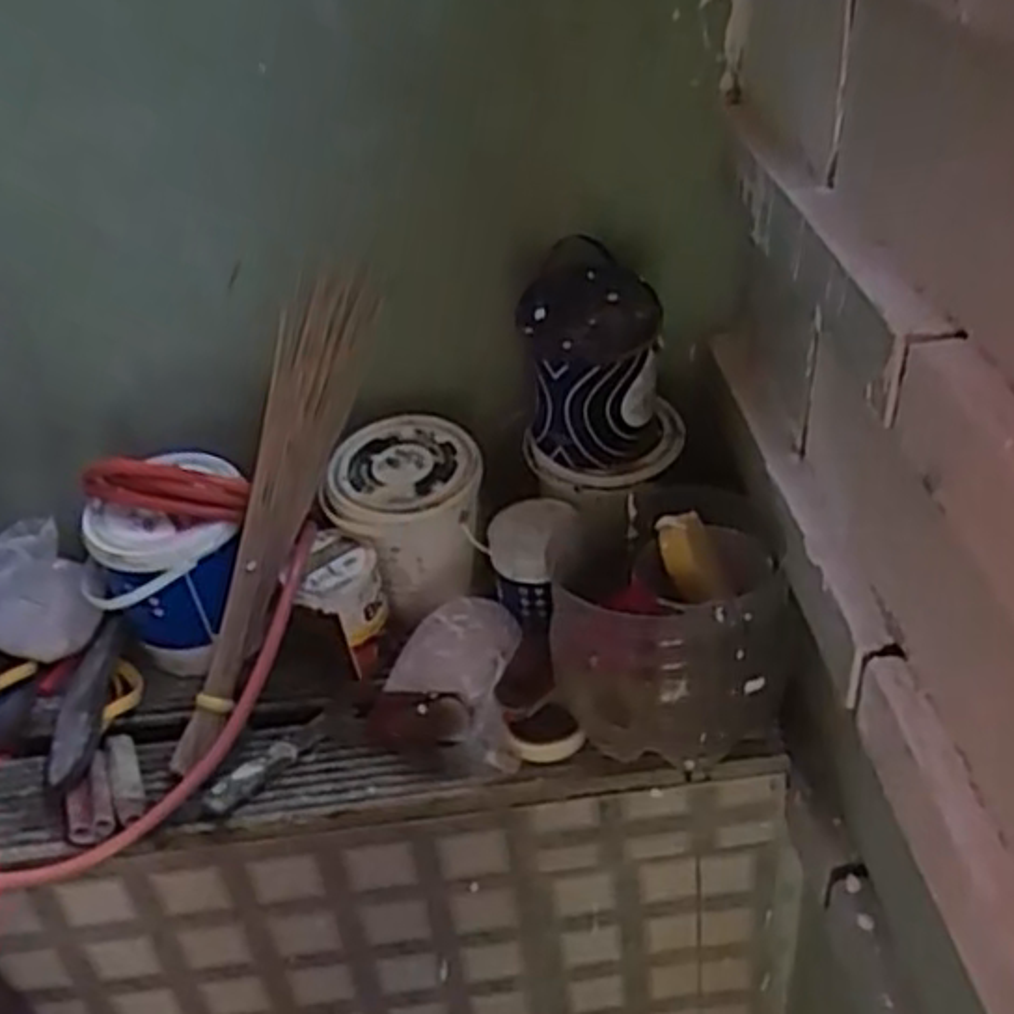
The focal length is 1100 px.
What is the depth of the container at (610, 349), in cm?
121.6
